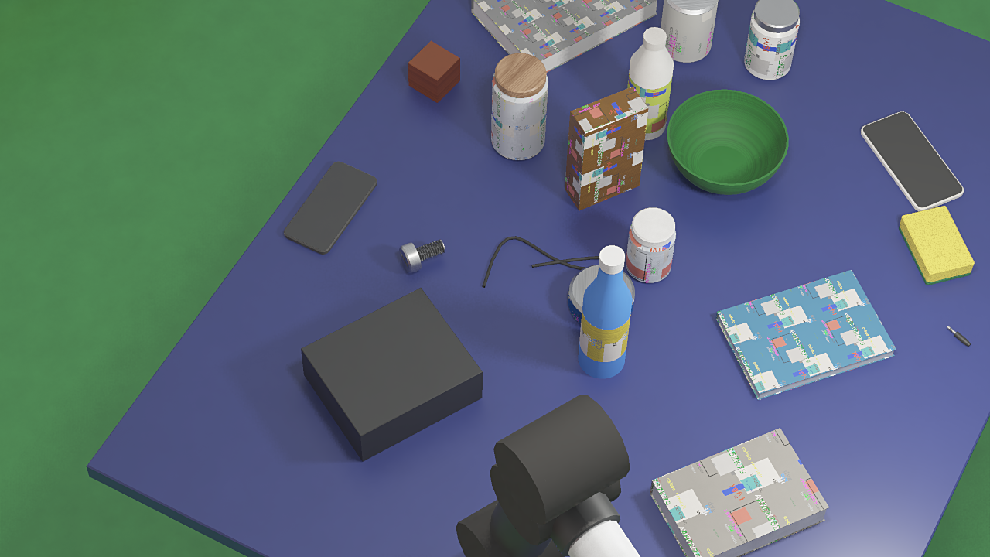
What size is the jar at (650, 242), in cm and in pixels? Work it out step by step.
True span ≈ 10.2 cm
Edges: (645, 282), (656, 208)
Span in pixels = √((656 − 645)² + (282 − 208)²) = 75 px
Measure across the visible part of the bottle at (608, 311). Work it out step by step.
True span ≈ 5.8 cm
Edges: (582, 309), (629, 314)
Span in pixels = √((629 − 582)² + (314 − 309)²) = 47 px
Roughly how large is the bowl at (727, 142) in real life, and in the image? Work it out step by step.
True span ≈ 16.0 cm
Edges: (668, 142), (788, 142)
Span in pixels = 788 − 668 = 120 px
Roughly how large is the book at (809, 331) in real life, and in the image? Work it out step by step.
True span ≈ 19.6 cm
Edges: (735, 356), (874, 311)
Span in pixels = √((874 − 735)² + (356 − 311)²) = 146 px
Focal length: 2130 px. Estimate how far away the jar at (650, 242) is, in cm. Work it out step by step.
Depth = focal length × true span / span in pixels = 2130 × 10.2 / 75 = 289.7 cm
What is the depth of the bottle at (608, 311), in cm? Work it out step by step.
Depth = focal length × true span / span in pixels = 2130 × 5.8 / 47 = 262.9 cm
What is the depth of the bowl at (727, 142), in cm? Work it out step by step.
Depth = focal length × true span / span in pixels = 2130 × 16.0 / 120 = 284.0 cm
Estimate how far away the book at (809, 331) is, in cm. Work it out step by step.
Depth = focal length × true span / span in pixels = 2130 × 19.6 / 146 = 285.9 cm
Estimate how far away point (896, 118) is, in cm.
294.1
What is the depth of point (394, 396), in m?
2.614
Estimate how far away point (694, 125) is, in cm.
290.7
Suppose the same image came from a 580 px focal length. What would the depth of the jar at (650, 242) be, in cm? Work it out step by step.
Depth = focal length × true span / span in pixels = 580 × 10.2 / 75 = 78.9 cm
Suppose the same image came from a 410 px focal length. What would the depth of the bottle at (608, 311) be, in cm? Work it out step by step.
Depth = focal length × true span / span in pixels = 410 × 5.8 / 47 = 50.6 cm
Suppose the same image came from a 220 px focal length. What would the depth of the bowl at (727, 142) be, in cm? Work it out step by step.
Depth = focal length × true span / span in pixels = 220 × 16.0 / 120 = 29.3 cm
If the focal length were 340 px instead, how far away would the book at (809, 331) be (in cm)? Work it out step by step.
Depth = focal length × true span / span in pixels = 340 × 19.6 / 146 = 45.6 cm
